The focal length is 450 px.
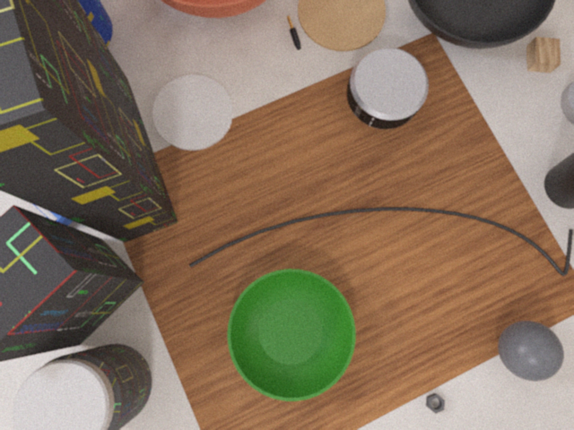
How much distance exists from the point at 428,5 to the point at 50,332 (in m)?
0.525

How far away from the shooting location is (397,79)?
1.592ft

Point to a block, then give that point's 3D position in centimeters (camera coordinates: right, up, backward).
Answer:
[543,55], at (29.0, 18.1, -51.3)

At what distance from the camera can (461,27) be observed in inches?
21.03

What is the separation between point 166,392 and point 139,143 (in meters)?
0.246

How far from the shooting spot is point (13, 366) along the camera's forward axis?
17.77 inches

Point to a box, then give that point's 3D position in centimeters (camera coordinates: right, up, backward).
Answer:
(55, 284), at (-15.7, -4.7, -30.6)

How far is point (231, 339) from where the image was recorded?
1.410ft

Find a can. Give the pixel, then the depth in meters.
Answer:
(387, 88), 0.483 meters

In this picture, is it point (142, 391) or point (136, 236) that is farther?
point (136, 236)

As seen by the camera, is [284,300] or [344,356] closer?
[344,356]

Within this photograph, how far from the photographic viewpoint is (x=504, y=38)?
514mm

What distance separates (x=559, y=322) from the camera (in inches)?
18.67

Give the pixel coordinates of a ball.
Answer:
(531,350)

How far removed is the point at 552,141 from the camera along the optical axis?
0.514 meters

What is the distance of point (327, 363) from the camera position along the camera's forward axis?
0.444 metres

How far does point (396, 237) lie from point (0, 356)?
36.9cm

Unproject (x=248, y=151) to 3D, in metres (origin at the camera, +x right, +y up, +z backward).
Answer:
(-0.042, 0.070, -0.502)

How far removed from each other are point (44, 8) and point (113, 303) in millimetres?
270

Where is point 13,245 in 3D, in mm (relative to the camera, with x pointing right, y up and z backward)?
(-188, -21, -310)
